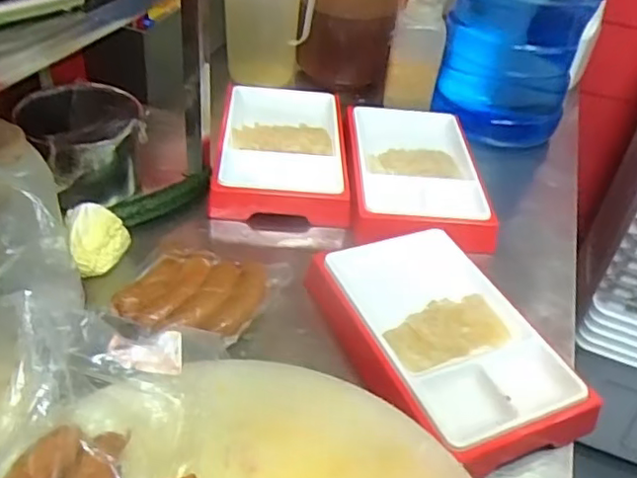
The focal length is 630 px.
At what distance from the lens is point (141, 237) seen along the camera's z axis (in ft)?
2.502

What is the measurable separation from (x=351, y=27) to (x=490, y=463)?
64.1 centimetres

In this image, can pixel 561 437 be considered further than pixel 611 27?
No

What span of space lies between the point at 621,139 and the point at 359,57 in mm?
610

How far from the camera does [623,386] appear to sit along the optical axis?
127.0cm

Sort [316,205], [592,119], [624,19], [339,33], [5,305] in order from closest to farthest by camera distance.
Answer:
[5,305] → [316,205] → [339,33] → [624,19] → [592,119]

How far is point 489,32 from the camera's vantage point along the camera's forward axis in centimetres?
90.0

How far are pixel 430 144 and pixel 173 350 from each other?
1.873ft

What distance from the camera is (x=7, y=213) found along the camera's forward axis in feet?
1.742

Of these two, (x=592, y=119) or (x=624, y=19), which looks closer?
(x=624, y=19)

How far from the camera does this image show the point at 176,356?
53.8cm

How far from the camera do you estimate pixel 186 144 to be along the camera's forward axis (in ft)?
2.813

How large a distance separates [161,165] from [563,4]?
588mm

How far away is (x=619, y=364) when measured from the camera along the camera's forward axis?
124.4 centimetres

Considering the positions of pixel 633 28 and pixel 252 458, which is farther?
pixel 633 28

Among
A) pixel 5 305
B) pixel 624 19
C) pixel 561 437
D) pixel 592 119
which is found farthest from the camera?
pixel 592 119

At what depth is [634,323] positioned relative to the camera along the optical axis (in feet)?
3.878

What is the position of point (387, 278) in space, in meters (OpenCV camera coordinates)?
(0.076, 0.044, 0.688)

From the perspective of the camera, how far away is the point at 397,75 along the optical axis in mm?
933

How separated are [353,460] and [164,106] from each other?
0.619 metres

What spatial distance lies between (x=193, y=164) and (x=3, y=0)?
39.0 cm

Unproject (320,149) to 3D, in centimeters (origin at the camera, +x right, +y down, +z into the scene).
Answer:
(0.3, -12.3, 86.9)

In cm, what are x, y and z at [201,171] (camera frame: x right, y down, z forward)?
(-15.5, -9.0, 83.7)
